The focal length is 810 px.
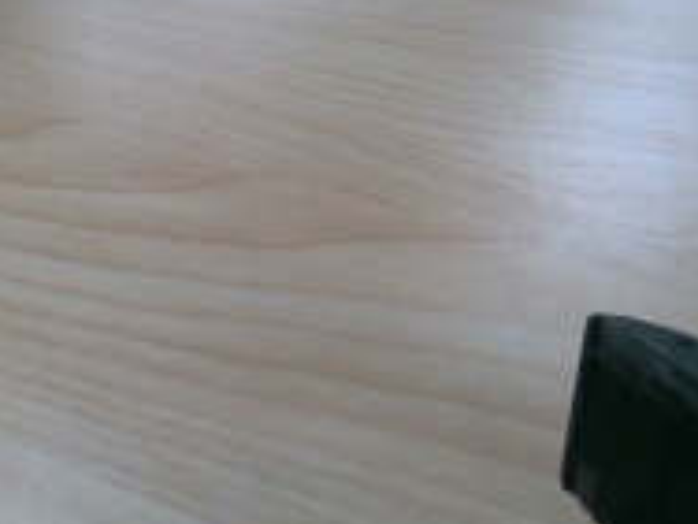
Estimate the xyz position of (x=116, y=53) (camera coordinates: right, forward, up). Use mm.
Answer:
(-65, 221, 58)

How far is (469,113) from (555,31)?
0.155ft

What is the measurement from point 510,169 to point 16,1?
15.5 centimetres

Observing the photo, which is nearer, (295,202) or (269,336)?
(269,336)

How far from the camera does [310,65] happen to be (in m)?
0.222

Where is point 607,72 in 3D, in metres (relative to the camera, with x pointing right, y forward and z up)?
(0.064, 0.226, 0.048)

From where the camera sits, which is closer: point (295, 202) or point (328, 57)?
point (295, 202)

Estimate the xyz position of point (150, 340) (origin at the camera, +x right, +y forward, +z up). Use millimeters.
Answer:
(-38, 151, -15)

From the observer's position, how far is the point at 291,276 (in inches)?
6.55

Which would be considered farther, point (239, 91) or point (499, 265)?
point (239, 91)

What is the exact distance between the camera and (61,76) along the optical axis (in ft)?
0.696

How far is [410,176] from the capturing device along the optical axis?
19.1cm

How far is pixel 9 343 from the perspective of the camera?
0.147 m

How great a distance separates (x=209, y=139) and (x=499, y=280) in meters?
0.076

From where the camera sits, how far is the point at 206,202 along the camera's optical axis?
0.591 feet

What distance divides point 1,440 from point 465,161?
0.121 meters

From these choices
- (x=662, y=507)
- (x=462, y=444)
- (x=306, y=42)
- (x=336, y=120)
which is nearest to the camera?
(x=662, y=507)

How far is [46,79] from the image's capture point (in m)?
0.210

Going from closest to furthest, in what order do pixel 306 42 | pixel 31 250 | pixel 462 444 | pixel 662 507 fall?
pixel 662 507 → pixel 462 444 → pixel 31 250 → pixel 306 42

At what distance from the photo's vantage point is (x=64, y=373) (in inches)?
5.66

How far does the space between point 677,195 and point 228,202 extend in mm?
97

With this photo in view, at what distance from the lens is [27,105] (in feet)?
0.661

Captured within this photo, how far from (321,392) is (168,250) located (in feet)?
0.155
